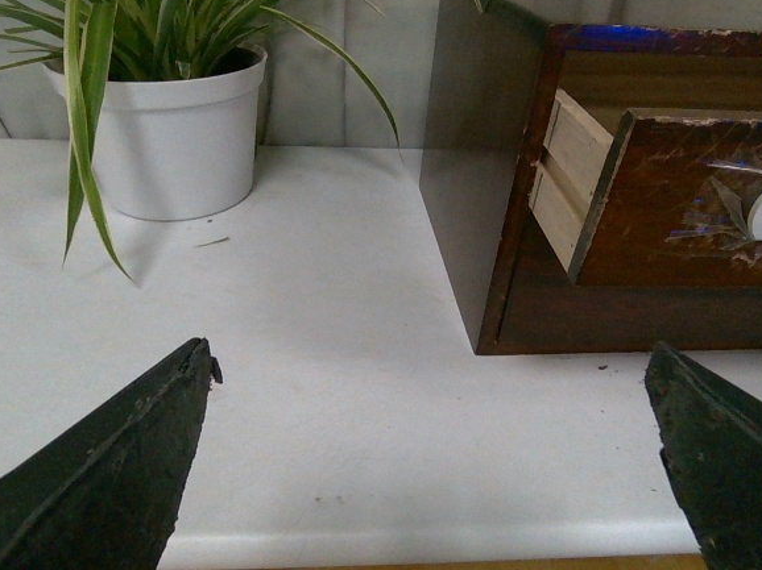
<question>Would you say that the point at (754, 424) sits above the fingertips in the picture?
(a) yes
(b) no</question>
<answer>b</answer>
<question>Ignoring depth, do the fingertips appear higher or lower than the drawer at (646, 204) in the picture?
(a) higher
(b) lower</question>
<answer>b</answer>
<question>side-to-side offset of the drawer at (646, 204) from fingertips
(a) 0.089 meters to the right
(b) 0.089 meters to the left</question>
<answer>a</answer>
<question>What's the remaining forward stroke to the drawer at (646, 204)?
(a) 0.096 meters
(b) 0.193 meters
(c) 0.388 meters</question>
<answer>a</answer>
